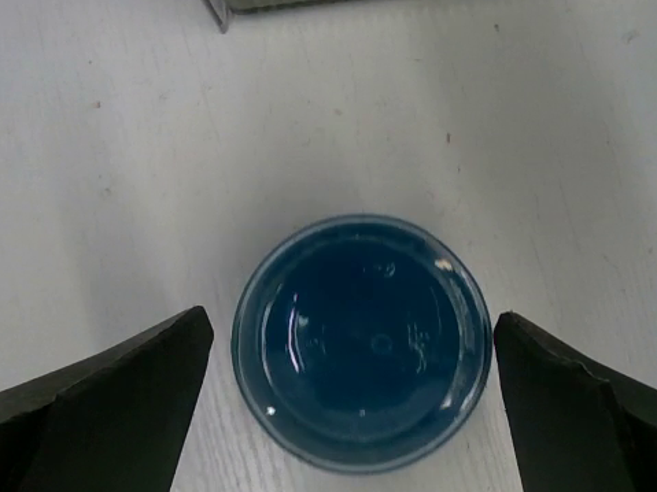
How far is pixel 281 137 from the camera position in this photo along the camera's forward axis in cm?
20.6

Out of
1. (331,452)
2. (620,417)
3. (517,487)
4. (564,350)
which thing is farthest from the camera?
(517,487)

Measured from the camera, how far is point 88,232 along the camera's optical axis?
0.21 m

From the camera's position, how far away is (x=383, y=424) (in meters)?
0.14

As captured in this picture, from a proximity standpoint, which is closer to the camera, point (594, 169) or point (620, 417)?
point (620, 417)

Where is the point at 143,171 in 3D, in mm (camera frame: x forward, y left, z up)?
(209, 69, 28)

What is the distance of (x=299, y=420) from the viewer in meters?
0.14

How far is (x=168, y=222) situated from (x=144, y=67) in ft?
0.20

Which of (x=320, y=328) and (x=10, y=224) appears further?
(x=10, y=224)

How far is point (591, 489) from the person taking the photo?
81 millimetres

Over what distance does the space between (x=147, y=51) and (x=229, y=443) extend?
0.495 feet

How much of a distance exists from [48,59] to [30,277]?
83 mm

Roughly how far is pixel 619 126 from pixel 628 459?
162 millimetres

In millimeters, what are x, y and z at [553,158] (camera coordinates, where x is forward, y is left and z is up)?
(197, -85, 33)

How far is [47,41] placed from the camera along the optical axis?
21.6 centimetres

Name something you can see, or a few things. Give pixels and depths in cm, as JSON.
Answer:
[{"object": "small round blue jar", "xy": [362, 343], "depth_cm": 14.5}]

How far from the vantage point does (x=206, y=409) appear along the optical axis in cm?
20.0

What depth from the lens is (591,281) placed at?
0.19 metres
